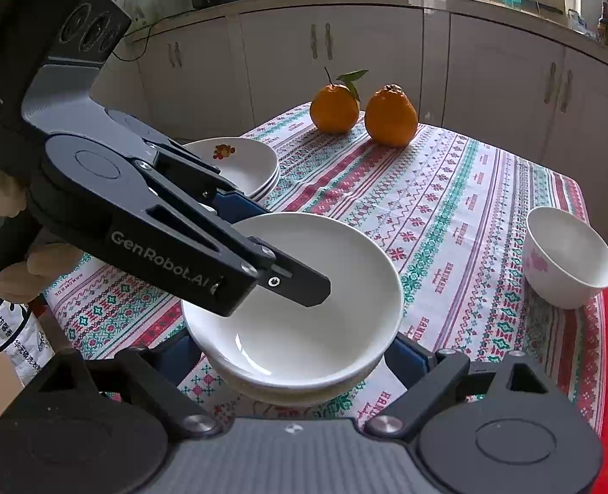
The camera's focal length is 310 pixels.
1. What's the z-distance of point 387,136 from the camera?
Looks like 43 centimetres.
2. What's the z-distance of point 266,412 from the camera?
Looks like 18 centimetres.
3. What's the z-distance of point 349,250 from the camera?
Looks like 17 centimetres.
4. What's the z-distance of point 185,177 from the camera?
Looks like 17 centimetres.
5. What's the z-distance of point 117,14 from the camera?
Looks like 10 centimetres.
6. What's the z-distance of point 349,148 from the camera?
Looks like 45 centimetres.
